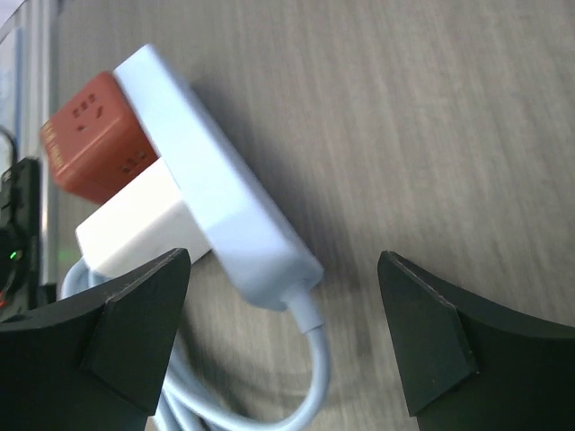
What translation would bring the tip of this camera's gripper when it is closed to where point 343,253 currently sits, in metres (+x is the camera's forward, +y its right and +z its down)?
(0.015, 0.028, 0.000)

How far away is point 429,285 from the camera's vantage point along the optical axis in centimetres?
10.2

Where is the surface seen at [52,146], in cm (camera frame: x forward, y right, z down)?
(19.3, -13.1, -3.8)

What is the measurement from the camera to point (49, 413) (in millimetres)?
68

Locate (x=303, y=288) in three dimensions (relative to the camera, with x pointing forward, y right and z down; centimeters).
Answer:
(13.9, 0.6, 2.9)

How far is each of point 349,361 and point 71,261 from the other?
25.8 centimetres

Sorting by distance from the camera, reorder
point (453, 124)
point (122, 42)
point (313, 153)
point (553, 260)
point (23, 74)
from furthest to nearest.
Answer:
point (23, 74)
point (122, 42)
point (313, 153)
point (453, 124)
point (553, 260)

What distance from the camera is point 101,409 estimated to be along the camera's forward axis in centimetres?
8.2

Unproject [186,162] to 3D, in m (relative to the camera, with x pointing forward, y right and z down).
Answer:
(0.160, -0.047, -0.024)

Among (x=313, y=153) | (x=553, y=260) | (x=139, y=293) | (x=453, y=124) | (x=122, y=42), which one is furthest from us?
(x=122, y=42)

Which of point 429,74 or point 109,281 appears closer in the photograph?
point 109,281

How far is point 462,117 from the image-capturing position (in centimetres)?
14.3

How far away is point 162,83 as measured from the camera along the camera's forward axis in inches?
7.30

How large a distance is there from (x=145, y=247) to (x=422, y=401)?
0.130 meters

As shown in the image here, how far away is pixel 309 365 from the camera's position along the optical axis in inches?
6.59

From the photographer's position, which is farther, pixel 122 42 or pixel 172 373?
pixel 122 42

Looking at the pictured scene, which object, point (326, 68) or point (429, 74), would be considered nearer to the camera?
point (429, 74)

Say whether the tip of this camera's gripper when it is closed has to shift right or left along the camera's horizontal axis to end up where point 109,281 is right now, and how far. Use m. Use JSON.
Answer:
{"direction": "left", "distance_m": 0.050}

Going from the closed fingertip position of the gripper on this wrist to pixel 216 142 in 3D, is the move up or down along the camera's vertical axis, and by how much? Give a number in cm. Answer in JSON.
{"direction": "up", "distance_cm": 5.1}

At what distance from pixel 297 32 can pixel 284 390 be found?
0.189 m

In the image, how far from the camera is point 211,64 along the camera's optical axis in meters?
0.229

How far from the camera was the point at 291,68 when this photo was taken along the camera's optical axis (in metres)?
0.193

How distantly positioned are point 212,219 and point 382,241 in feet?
0.243

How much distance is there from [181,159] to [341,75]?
0.292ft

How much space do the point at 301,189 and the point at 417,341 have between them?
9.8 cm

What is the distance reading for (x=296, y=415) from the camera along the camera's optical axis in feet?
0.459

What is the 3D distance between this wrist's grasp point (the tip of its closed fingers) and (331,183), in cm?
4.7
